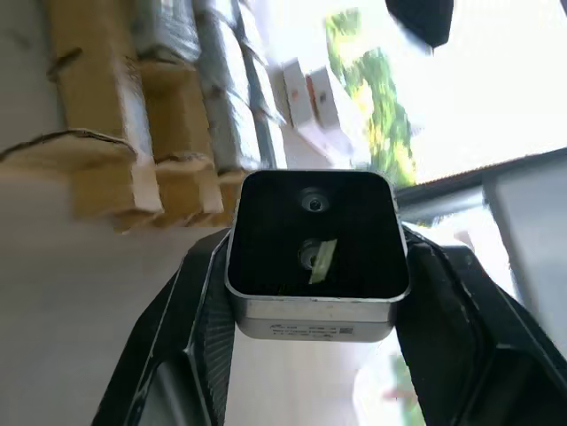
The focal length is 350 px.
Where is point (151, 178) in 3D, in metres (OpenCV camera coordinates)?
(-0.046, -0.012, 0.127)

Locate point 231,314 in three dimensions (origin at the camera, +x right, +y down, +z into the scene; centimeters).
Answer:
(-1.1, 2.4, 8.3)

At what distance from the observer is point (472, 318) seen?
0.060m

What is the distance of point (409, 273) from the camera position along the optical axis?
0.252 ft

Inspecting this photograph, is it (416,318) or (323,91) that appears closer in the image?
(416,318)

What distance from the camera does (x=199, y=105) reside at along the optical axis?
17.4 cm

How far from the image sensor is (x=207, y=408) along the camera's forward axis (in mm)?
63

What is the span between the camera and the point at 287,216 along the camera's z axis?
0.290 ft

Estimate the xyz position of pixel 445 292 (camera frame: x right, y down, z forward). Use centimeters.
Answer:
(3.1, 1.5, 6.5)

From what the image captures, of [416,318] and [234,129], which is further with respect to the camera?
[234,129]

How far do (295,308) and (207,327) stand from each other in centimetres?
2.1

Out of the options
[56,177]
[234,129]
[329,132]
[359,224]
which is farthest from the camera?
[329,132]

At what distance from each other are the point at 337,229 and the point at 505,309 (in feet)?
0.124

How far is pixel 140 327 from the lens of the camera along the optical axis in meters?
0.064

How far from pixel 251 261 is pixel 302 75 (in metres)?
0.390

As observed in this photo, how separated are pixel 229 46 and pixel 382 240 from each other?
148mm

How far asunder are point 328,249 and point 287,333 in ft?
0.077

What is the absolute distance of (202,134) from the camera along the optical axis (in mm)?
169

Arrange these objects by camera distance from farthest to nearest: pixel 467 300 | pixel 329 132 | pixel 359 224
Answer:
pixel 329 132 → pixel 359 224 → pixel 467 300

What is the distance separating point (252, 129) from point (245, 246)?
120 millimetres

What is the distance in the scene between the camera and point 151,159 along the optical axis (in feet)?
0.426

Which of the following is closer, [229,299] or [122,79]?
[229,299]

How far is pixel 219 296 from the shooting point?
7.3 cm
